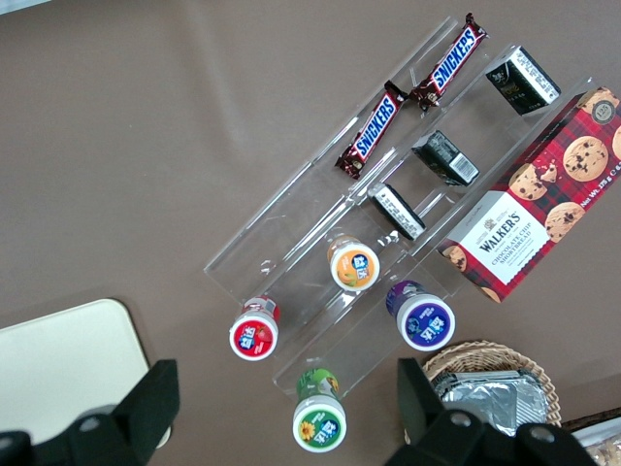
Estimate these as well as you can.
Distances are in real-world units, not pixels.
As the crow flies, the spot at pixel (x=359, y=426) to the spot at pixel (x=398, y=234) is 31.2 cm.
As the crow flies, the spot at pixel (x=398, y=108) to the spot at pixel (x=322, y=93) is 11.5 cm.
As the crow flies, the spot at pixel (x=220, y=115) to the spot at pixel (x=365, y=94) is 20.9 cm.
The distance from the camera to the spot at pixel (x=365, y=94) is 55.2 cm.
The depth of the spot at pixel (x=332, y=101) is 55.3 cm.
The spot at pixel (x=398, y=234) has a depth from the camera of 53.1 cm.
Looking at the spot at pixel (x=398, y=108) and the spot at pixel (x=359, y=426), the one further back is the spot at pixel (x=359, y=426).
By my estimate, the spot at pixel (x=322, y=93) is 55.2 cm from the camera.
